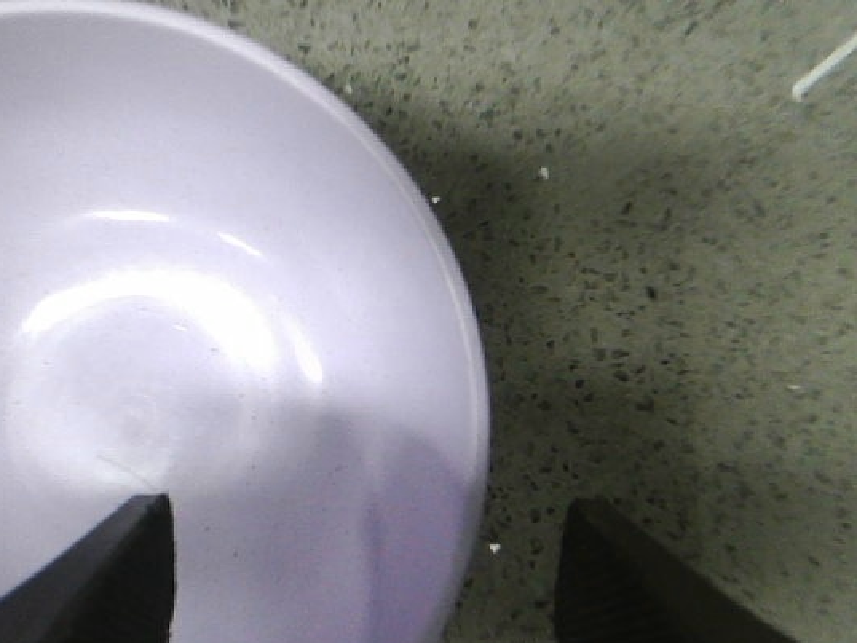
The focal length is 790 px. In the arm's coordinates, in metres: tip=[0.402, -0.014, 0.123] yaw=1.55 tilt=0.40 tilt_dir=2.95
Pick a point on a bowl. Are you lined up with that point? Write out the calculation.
Bowl: at (155, 272)
Spot straight below the gripper: (356, 518)
Offset right in the picture ≈ -0.043 m
Offset up in the picture ≈ 0.049 m
Picture right, in the arm's axes = (cos(yaw), sin(yaw)) = (cos(1.55), sin(1.55)) = (0.021, 1.000)
Picture up, in the arm's axes = (-sin(yaw), cos(yaw)) = (-1.000, 0.021)
Move = offset right · picture right + offset up · picture up = -0.043 · (0.021, 1.000) + 0.049 · (-1.000, 0.021) = (-0.050, -0.042) m
Target = tip + move = (0.402, -0.014) + (-0.050, -0.042) = (0.352, -0.056) m
Length of the move = √((-0.050)² + (-0.042)²) = 0.065 m
Lined up (within 0.02 m)? 0.065 ≥ 0.02, so no
